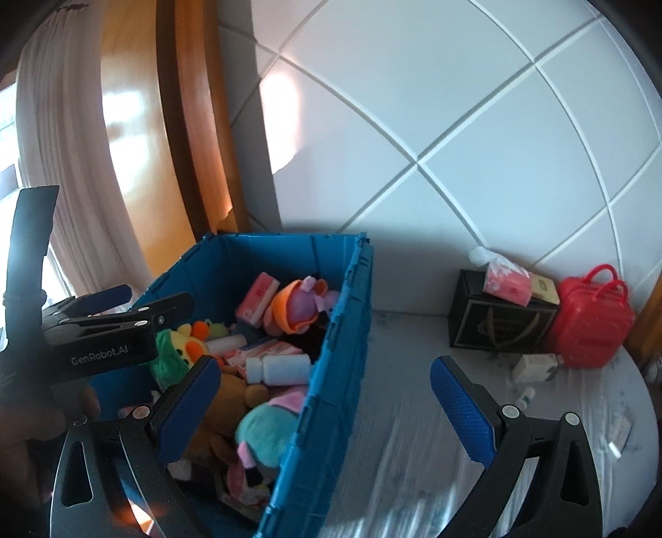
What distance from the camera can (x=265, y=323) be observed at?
0.542 meters

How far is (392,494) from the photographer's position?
1.122 ft

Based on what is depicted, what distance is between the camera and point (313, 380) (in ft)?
0.823

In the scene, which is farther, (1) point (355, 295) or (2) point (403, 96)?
(2) point (403, 96)

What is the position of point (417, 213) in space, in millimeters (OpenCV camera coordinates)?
(221, -168, 570)

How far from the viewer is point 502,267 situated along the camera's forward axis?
18.70 inches

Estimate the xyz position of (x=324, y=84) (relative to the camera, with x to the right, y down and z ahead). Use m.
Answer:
(-0.003, -0.442, 0.441)

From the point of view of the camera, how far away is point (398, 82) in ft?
1.313

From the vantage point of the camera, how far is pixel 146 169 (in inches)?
20.09

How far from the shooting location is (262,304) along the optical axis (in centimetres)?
55.2

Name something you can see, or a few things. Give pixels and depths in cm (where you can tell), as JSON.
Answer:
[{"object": "red toy suitcase", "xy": [591, 327]}, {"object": "white bottle", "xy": [281, 369], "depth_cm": 38.1}, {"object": "pink tissue pack", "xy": [506, 283], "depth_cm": 45.6}, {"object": "tiny bottle", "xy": [525, 397], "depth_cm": 41.4}, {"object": "small white box", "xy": [534, 366], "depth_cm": 43.5}, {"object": "black box", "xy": [496, 327], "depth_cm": 52.0}]

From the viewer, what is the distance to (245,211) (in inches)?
24.66

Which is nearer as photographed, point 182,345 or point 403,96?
point 182,345

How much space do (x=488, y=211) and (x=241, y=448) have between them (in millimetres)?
677

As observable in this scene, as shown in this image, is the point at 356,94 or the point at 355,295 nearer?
the point at 355,295

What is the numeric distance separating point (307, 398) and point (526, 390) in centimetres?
55.7

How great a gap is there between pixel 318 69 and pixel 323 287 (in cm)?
50.0

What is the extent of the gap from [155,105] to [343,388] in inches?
27.65
